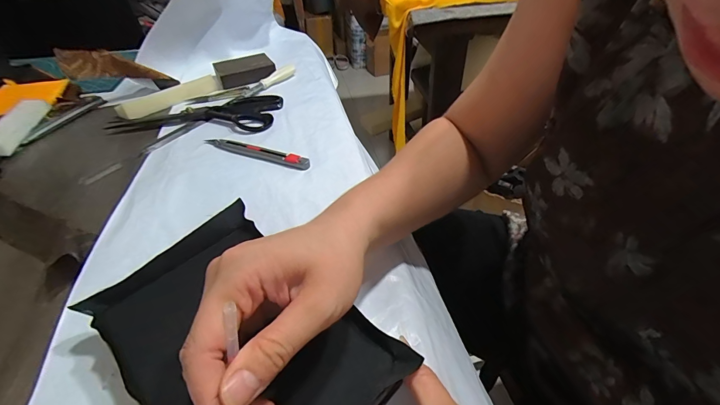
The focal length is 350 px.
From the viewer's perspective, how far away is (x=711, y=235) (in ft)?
0.55

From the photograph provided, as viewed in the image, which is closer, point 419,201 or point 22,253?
point 419,201

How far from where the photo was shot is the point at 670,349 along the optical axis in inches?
8.31

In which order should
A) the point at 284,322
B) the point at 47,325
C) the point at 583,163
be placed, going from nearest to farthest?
the point at 284,322 → the point at 583,163 → the point at 47,325

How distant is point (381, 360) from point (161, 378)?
139mm

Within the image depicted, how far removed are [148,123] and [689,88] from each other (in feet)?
1.92

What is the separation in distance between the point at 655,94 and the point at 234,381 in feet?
0.84

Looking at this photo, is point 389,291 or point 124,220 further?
point 124,220

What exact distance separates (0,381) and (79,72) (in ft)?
1.52

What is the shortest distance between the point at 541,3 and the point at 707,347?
0.24 m

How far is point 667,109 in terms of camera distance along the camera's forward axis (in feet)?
0.60

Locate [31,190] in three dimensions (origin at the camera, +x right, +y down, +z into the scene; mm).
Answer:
(-383, -14, 407)

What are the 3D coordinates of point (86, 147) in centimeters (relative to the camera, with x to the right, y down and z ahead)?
(-37.2, -7.5, 47.5)

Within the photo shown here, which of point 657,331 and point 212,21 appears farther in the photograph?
point 212,21

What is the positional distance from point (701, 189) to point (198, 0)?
2.302 ft

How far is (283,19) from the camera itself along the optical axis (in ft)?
8.26

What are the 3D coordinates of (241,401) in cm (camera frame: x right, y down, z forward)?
(-5.2, 8.7, 15.2)

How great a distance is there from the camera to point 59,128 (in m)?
0.52

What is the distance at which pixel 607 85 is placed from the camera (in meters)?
0.20

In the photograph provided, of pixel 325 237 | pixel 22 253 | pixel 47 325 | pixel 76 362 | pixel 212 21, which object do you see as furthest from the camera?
pixel 212 21

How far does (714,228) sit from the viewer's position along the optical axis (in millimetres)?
167

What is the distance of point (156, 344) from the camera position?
9.26 inches

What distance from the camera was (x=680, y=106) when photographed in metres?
0.17
